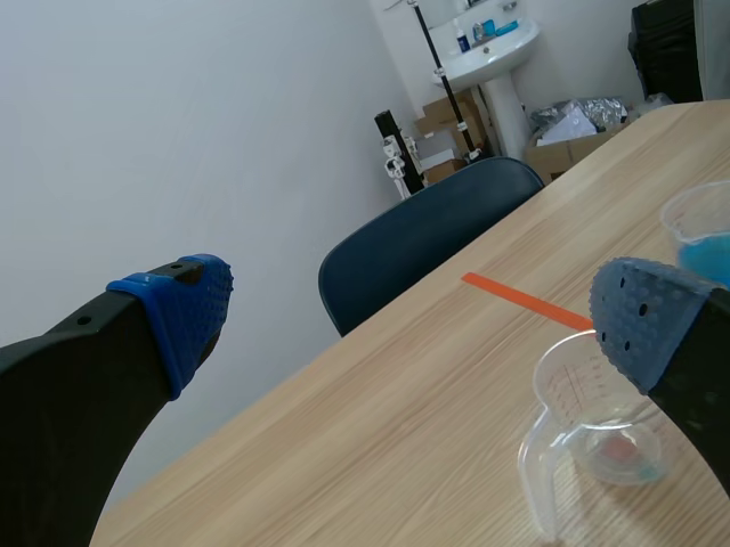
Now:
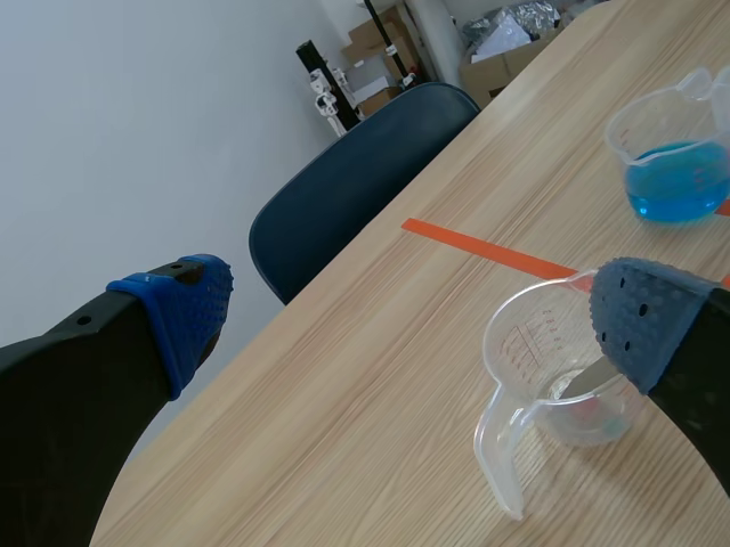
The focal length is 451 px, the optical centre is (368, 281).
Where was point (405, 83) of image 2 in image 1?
[471, 157]
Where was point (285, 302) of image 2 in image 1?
[342, 334]
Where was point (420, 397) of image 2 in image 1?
[465, 427]
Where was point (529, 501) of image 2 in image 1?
[562, 529]
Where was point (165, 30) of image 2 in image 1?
[267, 88]
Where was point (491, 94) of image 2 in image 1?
[552, 175]
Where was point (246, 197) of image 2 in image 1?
[311, 241]
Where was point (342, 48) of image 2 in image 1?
[415, 120]
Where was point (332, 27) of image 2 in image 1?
[408, 101]
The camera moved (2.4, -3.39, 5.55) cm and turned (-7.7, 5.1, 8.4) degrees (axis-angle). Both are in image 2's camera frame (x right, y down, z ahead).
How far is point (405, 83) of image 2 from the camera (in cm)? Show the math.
Same point in image 1: (471, 157)
Lens distortion: small
Corrected for the turn = (471, 157) rotated by (7.7, -5.1, -8.4) degrees = (409, 80)
Disparity in x = 409 - 405 = 4 px, too small to triangulate
Depth ≈ 197.0 cm
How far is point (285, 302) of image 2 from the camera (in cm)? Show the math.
Same point in image 1: (342, 334)
Lens distortion: small
Corrected for the turn = (342, 334) rotated by (7.7, -5.1, -8.4) degrees = (305, 280)
Disparity in y = 280 - 302 = -22 px
Pixels from centre = 280 - 281 = -1 px
Depth = (focal length × move down - pixels from centre × move ahead) / disparity = (451 × (-3.39) - (-1) × 5.55) / (-22) = (-1528.89 - (-5.55)) / (-22) = -1523.34 / (-22) = 69.2 cm
